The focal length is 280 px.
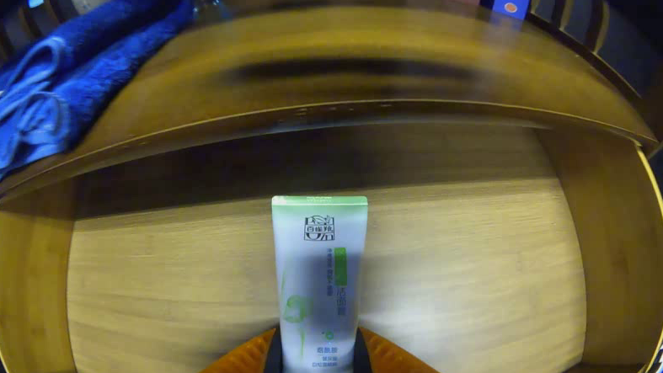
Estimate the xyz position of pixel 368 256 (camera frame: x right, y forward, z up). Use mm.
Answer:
(24, 167, -50)

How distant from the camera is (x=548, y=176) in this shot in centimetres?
19.7

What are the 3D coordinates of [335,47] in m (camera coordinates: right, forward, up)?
(0.002, 0.100, 0.066)

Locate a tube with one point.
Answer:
[318, 290]

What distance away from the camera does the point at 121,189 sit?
8.10 inches

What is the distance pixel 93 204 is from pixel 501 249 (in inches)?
14.36

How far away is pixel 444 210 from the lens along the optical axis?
18.2 centimetres

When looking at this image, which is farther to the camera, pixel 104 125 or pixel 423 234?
pixel 423 234

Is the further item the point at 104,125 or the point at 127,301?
the point at 127,301

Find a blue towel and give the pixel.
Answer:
[61, 87]

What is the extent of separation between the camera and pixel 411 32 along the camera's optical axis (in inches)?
4.33

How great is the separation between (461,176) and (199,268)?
0.208m

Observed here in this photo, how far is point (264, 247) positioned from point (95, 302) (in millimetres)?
174

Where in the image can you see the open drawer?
[26, 290]

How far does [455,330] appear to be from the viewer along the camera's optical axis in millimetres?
140

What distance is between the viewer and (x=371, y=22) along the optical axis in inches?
4.59

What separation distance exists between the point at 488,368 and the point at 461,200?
141 mm

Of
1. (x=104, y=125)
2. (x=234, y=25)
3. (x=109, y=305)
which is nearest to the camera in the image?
(x=104, y=125)

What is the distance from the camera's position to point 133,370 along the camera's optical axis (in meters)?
0.125

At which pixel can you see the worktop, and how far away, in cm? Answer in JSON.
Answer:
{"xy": [322, 80], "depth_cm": 8.7}

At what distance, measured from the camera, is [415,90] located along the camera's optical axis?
8.3 cm
